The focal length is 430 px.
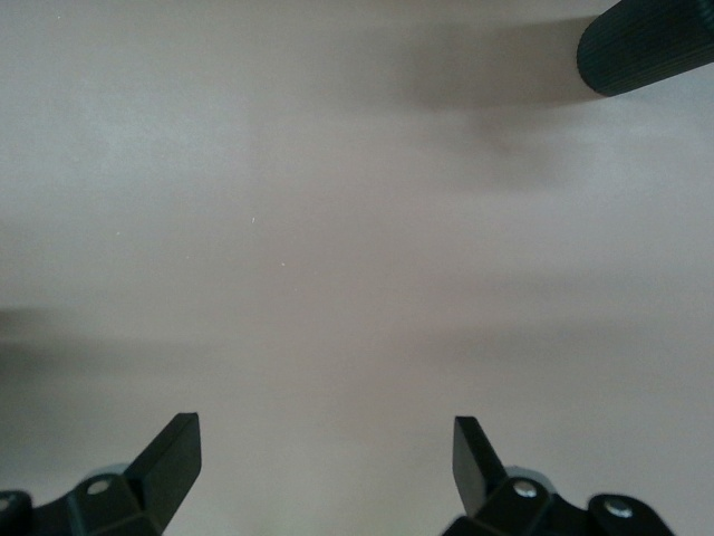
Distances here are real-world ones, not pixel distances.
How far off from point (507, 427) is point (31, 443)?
0.664 metres

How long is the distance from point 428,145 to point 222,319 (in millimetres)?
346

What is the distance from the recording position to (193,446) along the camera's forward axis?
14.8 cm

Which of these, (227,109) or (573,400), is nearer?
(227,109)

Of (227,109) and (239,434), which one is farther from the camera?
(239,434)

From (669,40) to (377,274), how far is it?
37.0 centimetres

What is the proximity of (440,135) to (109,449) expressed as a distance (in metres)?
0.616

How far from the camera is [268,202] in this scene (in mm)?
540

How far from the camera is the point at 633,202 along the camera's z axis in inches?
21.67

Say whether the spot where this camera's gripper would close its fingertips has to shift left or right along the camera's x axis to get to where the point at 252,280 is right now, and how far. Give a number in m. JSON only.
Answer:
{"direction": "left", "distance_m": 0.128}

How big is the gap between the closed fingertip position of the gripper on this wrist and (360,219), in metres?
0.403

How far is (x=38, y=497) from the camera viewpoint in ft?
2.003

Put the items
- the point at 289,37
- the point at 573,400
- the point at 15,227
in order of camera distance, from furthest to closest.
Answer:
the point at 573,400 > the point at 15,227 > the point at 289,37

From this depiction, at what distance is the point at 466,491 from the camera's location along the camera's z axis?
0.422ft

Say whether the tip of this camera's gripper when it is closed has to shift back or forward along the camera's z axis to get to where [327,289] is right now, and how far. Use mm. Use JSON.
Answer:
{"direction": "forward", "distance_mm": 400}

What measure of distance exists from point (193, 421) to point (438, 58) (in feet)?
1.644

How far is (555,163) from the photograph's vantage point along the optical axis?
0.539m

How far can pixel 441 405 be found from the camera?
1.962 ft

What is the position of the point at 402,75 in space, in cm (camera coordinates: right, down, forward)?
(5.1, -23.3, 51.5)

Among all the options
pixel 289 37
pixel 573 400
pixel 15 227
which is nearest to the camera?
pixel 289 37

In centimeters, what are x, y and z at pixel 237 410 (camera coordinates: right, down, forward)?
(-16.9, 19.3, 59.2)

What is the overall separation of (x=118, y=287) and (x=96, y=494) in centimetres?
51.6

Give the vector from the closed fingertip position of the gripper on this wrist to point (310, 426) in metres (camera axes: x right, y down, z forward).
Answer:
(-0.057, 0.158, 0.435)

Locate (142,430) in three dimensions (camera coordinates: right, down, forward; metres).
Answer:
(-0.302, 0.223, 0.595)

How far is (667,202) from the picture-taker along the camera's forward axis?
55.1 centimetres

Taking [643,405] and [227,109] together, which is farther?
[643,405]

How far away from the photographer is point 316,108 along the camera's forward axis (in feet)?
1.708
